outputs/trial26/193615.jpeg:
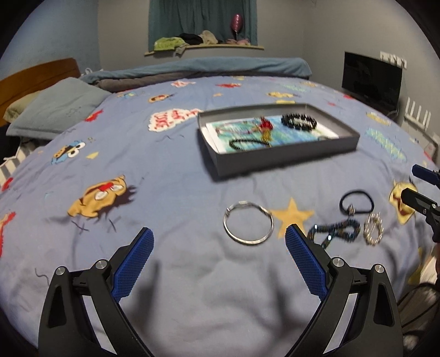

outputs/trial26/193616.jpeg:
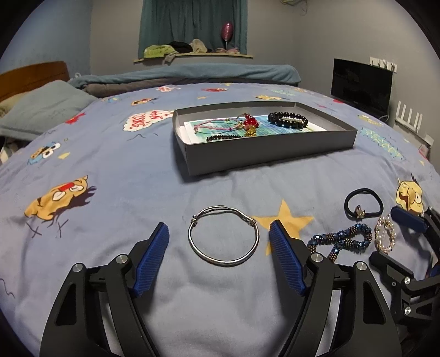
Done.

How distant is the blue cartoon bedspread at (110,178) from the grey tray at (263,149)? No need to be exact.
19 cm
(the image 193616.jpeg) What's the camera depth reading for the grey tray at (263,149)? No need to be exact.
18 cm
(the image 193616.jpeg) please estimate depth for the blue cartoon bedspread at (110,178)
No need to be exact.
18 cm
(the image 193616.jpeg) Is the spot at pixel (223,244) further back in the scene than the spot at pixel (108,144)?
no
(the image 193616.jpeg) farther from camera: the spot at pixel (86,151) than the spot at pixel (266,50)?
no
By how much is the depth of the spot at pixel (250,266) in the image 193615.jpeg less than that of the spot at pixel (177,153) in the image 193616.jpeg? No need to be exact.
9 cm
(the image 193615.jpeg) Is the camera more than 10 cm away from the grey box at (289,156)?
yes
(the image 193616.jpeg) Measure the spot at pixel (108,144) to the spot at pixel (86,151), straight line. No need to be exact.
5 cm
